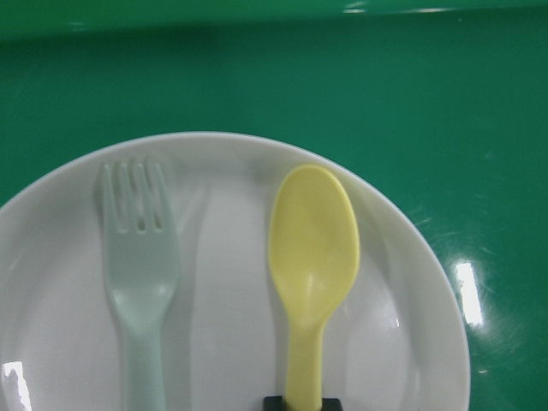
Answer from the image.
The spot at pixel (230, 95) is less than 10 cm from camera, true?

no

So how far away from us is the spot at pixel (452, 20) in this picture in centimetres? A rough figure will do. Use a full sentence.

The distance from the camera to the spot at pixel (452, 20) is 15 cm.

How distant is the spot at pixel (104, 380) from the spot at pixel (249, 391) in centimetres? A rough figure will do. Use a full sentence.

The estimated distance from the spot at pixel (104, 380) to the spot at pixel (249, 391) is 5 cm.

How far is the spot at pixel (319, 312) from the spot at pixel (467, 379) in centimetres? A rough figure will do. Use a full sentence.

distance from the spot at pixel (319, 312) to the spot at pixel (467, 379) is roughly 6 cm

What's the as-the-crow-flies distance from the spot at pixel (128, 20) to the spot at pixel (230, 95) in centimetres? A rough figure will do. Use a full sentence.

The actual distance between the spot at pixel (128, 20) and the spot at pixel (230, 95) is close to 4 cm.

